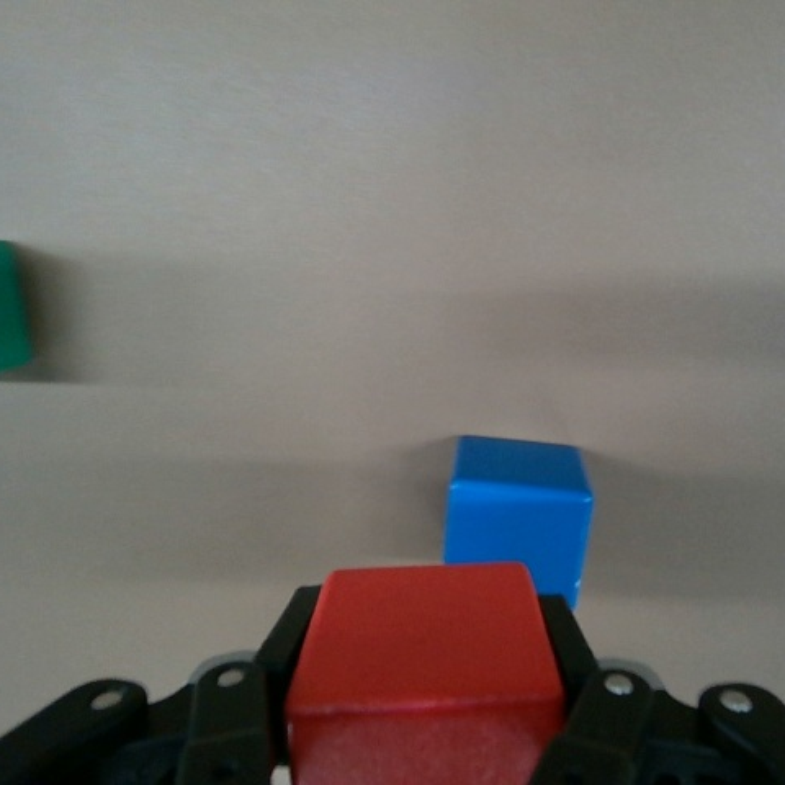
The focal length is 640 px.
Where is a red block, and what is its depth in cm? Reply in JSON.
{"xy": [426, 654], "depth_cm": 12.2}
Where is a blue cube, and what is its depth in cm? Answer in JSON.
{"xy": [517, 515], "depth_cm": 22.3}
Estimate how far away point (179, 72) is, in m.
0.23
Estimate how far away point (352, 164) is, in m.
0.24
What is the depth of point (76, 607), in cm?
29.4
